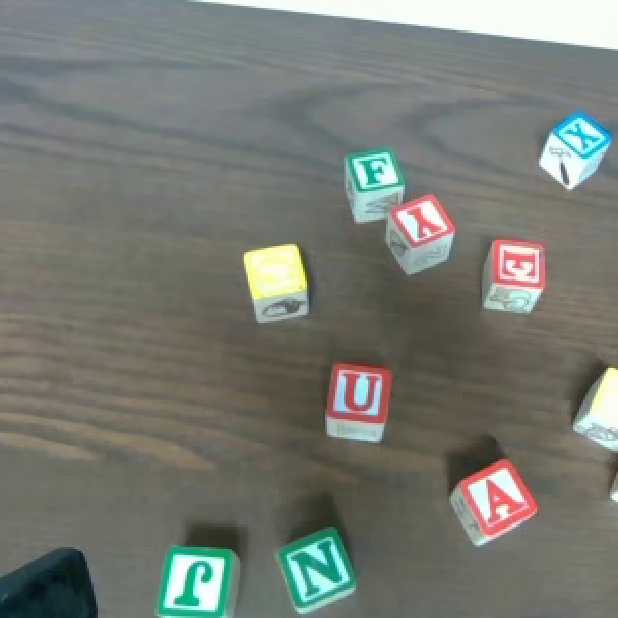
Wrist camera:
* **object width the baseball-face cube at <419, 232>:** 3.8cm.
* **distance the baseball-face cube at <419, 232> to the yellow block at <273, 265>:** 8.5cm.
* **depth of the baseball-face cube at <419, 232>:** 38.0cm.
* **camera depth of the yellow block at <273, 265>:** 36.1cm.
